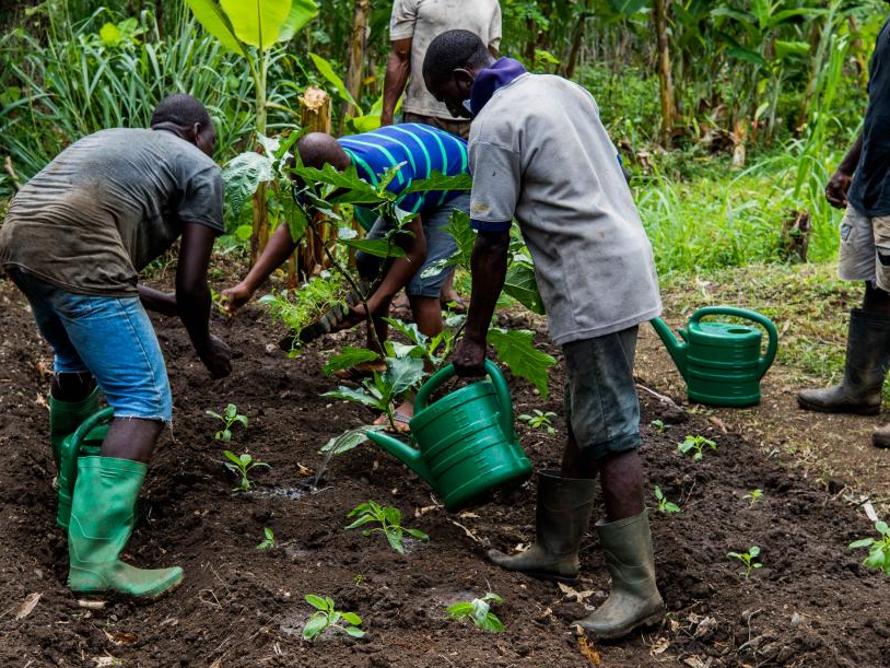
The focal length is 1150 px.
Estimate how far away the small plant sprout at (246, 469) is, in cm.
441.8
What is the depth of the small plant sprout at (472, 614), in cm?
309.4
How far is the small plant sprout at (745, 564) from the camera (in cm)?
369.3
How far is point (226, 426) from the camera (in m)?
4.762
